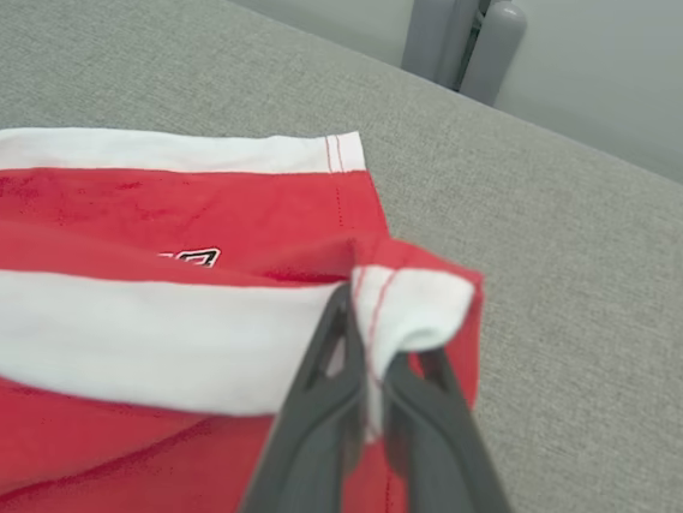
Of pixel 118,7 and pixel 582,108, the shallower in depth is pixel 118,7.
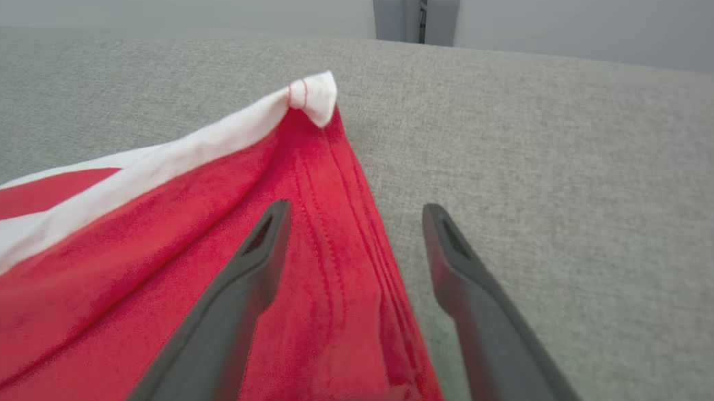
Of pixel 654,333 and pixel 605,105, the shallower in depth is pixel 654,333.
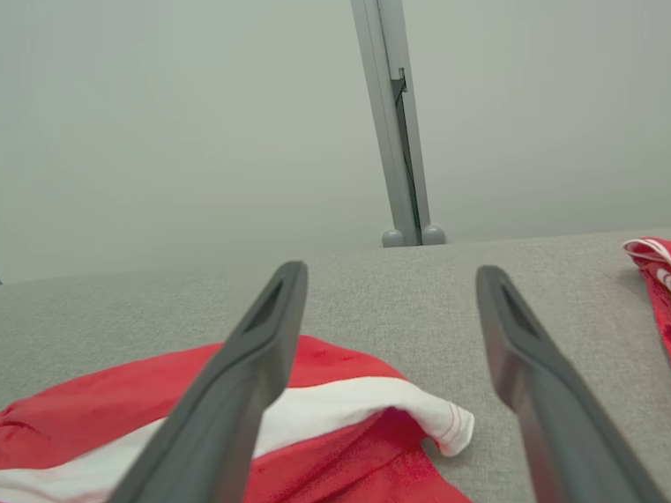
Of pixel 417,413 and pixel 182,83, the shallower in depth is pixel 417,413.
